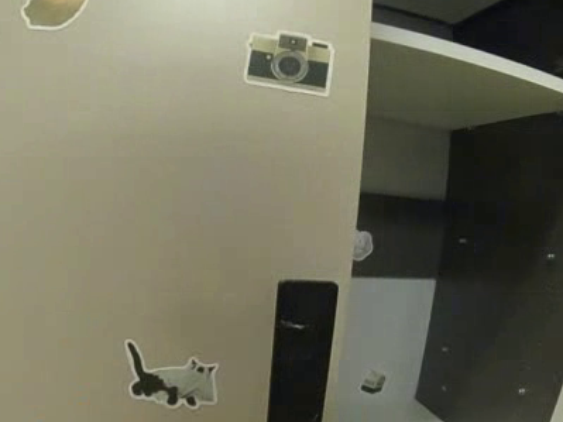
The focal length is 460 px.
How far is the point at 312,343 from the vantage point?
21.3 centimetres

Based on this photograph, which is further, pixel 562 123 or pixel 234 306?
pixel 562 123

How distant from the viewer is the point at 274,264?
244mm

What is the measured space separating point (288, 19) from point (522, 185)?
332 millimetres

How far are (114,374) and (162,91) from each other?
18.0 centimetres

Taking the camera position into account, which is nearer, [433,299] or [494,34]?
[494,34]

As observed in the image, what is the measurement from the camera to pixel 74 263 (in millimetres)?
222

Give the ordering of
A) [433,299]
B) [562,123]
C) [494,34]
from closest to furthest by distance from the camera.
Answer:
1. [562,123]
2. [494,34]
3. [433,299]

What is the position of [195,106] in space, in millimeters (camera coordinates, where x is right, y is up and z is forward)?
(-46, 64, 232)

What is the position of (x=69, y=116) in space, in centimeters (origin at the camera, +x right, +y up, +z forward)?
(-11.3, 5.9, 21.9)

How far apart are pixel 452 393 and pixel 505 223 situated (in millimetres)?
259

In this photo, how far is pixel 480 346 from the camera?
47.3cm

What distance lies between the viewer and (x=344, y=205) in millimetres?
250

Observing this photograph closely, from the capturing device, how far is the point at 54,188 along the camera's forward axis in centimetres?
21.9

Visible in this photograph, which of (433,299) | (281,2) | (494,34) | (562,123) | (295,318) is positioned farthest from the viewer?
(433,299)

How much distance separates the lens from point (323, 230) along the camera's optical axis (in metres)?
0.248

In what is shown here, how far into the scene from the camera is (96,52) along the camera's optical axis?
0.220 m

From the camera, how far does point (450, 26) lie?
22.44 inches

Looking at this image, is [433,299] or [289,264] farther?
[433,299]

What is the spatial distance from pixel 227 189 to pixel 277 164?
0.031 meters

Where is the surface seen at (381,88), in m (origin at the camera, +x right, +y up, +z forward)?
(0.096, 0.136, 0.416)

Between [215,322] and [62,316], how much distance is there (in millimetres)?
86

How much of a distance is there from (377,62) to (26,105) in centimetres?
26.3
